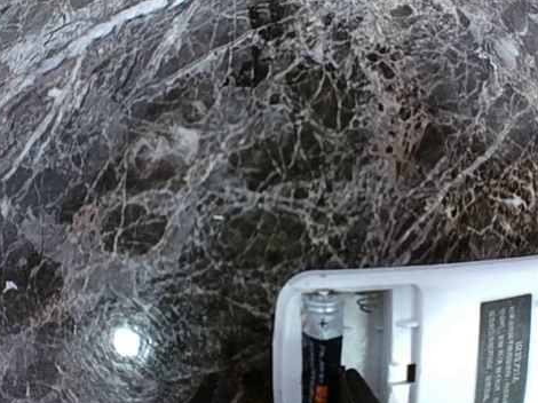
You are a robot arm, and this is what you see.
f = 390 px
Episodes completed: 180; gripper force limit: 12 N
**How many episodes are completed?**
180 episodes

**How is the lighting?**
There is a bright glare spot reflected on the shiny surface at the lower left.

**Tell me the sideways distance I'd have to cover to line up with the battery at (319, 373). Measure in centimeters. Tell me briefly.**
Close to 0.8 cm to the right.

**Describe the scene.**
A white device with an open compartment lies on a dark marbled surface with pale veins. A battery sits in the compartment, with an empty space and a metal spring beside it. Dark tips, probably the gripper's, show at the bottom edge.

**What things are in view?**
A white device, a battery, a dark marbled surface

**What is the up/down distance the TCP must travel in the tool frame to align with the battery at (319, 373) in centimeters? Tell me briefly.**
Nudge it 1.1 cm up.

